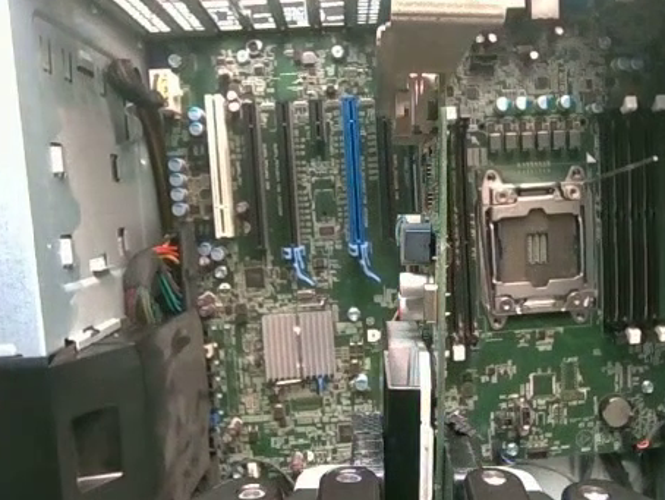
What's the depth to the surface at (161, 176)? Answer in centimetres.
36.3 cm.
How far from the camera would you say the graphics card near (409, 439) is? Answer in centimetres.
12.1 cm.
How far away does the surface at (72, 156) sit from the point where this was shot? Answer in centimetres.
26.4 cm.
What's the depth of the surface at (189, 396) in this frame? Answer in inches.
12.6 in.
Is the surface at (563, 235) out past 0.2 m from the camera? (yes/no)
Yes.
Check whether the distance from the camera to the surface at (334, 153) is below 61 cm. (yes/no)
Yes.
